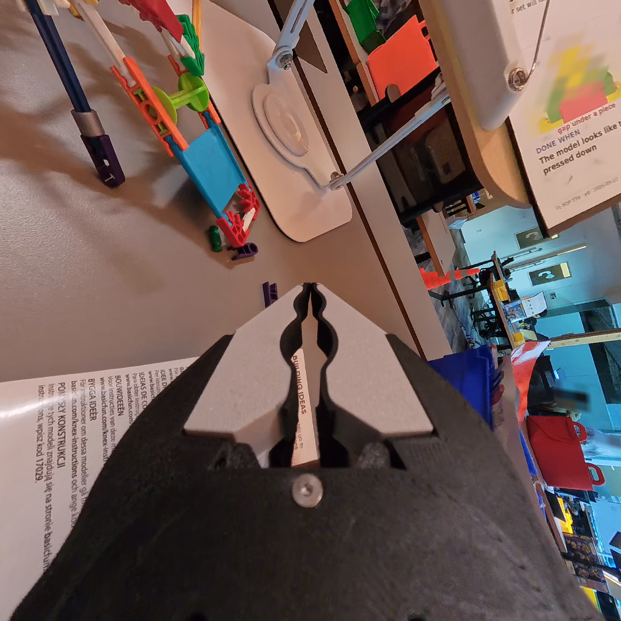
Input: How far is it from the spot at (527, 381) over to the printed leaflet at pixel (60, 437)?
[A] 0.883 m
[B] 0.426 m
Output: B
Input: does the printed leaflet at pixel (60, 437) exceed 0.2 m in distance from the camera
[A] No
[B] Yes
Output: A
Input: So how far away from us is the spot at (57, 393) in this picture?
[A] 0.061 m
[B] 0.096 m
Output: B
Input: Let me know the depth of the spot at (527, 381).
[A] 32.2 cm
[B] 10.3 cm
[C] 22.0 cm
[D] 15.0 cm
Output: A
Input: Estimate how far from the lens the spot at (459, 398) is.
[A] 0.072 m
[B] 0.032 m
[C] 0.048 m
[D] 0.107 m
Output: A
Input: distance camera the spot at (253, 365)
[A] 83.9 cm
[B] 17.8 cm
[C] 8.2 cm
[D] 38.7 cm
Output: C
